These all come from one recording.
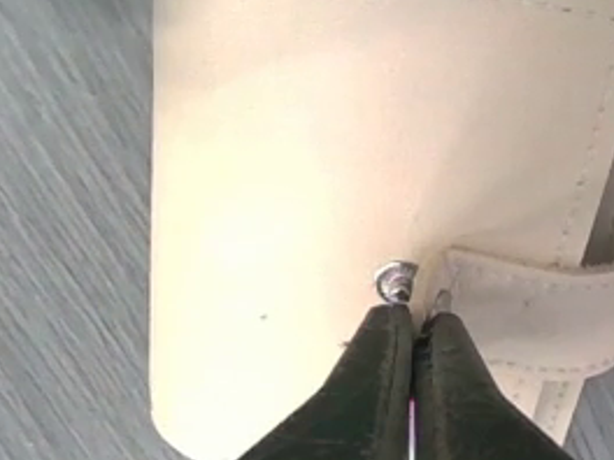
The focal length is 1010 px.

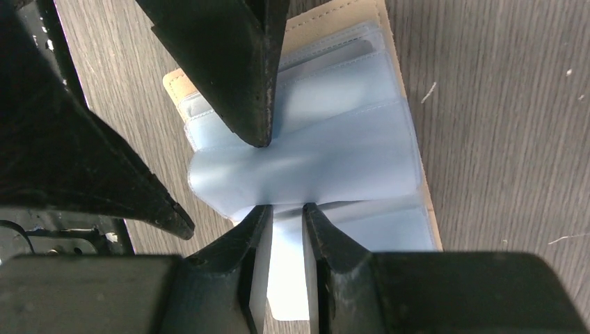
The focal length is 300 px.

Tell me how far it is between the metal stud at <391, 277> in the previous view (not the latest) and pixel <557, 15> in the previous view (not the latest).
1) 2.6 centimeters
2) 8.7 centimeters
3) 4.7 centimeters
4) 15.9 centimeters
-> 3) 4.7 centimeters
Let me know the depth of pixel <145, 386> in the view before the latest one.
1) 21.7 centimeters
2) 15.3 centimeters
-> 1) 21.7 centimeters
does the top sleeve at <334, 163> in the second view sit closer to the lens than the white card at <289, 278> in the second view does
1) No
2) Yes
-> 2) Yes
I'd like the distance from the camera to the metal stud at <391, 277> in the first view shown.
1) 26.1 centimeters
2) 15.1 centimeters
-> 2) 15.1 centimeters
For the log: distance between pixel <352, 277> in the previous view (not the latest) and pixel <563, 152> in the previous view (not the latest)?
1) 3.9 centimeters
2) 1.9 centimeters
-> 1) 3.9 centimeters
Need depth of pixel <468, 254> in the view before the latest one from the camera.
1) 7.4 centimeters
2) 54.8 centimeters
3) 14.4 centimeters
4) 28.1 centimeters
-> 3) 14.4 centimeters
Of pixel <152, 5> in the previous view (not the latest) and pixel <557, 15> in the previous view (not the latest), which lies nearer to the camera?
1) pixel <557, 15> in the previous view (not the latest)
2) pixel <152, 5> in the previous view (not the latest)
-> 1) pixel <557, 15> in the previous view (not the latest)
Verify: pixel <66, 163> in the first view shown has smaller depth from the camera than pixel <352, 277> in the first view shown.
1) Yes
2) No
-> 2) No
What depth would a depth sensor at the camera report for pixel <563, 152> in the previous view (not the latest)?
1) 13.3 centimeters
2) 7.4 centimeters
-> 1) 13.3 centimeters
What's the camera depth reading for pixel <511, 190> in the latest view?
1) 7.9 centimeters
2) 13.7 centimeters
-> 2) 13.7 centimeters
